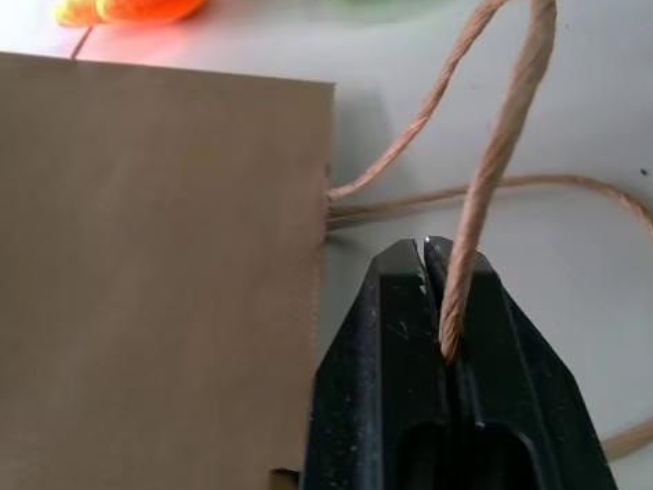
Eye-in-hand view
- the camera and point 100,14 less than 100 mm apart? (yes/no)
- no
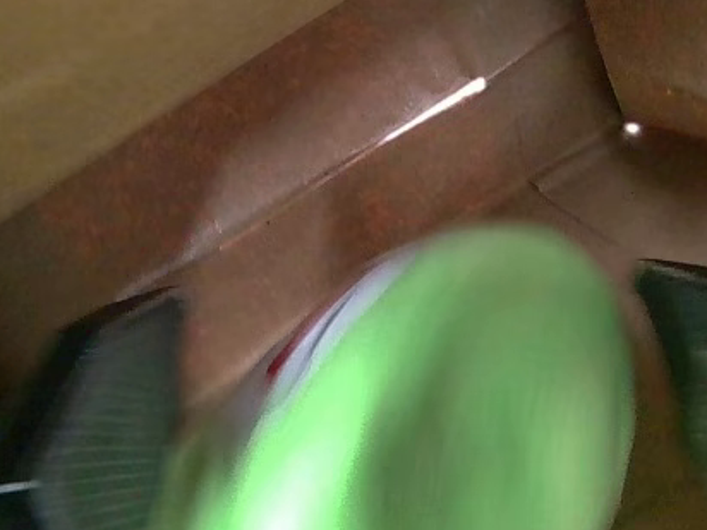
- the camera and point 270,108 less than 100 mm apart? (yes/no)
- no
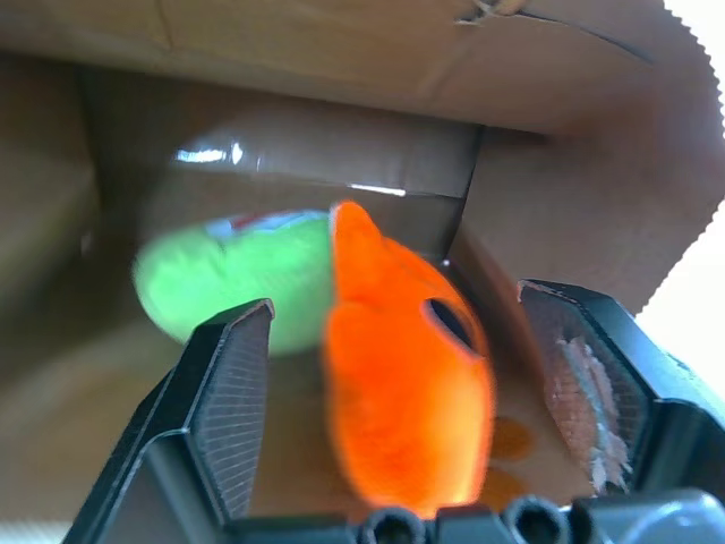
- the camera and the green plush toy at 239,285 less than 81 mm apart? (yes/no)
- no
